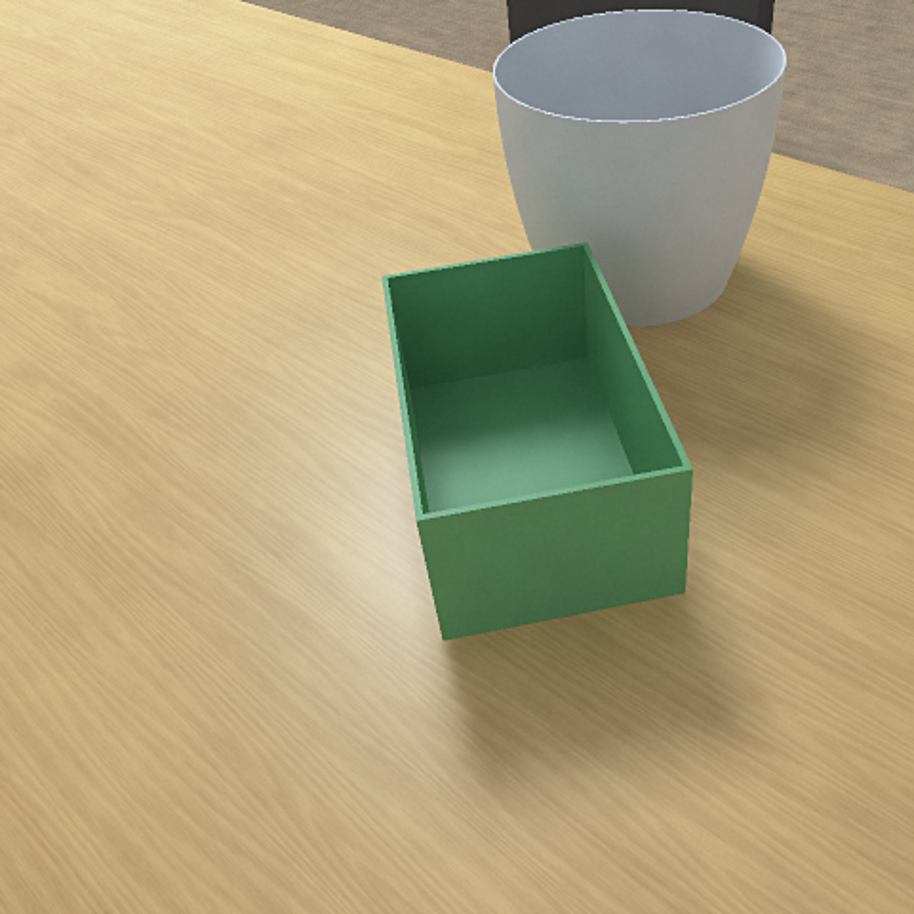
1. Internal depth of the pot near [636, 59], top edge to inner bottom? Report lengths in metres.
0.108
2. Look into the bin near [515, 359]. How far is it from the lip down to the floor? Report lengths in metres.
0.060
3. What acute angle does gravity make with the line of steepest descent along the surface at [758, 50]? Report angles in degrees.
1
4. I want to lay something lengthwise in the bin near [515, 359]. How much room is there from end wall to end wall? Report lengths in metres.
0.141
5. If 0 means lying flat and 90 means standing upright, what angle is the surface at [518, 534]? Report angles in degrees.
90
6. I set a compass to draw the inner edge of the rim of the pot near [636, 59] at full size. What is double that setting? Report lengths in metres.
0.127
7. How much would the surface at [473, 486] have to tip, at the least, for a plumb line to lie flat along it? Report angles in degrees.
90
